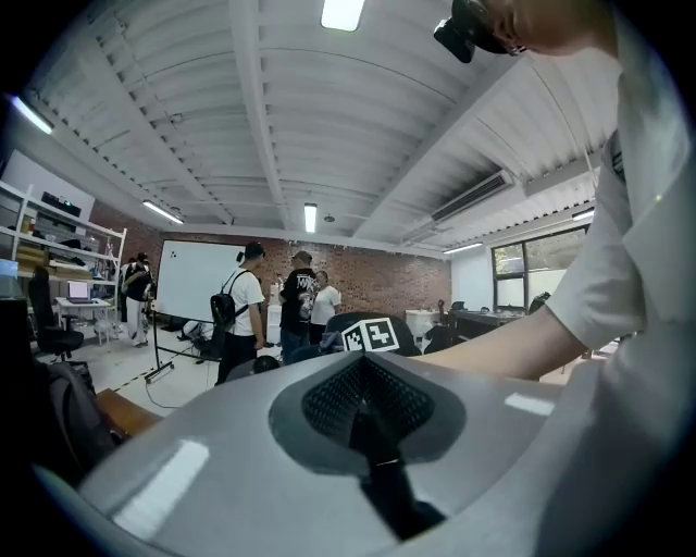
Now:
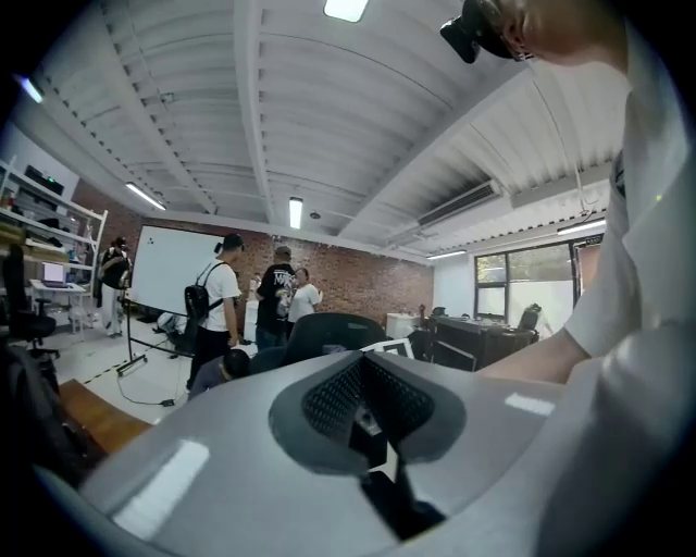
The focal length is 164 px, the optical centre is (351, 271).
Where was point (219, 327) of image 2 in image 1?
[245, 332]
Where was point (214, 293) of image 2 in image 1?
[240, 300]
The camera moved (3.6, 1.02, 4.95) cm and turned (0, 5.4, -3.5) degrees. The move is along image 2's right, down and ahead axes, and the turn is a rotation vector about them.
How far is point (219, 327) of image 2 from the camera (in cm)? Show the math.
Same point in image 1: (245, 332)
Lens distortion: too large to triangulate
Estimated depth ≈ 102.9 cm
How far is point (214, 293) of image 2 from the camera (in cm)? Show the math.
Same point in image 1: (240, 300)
Lens distortion: too large to triangulate
Estimated depth ≈ 102.7 cm
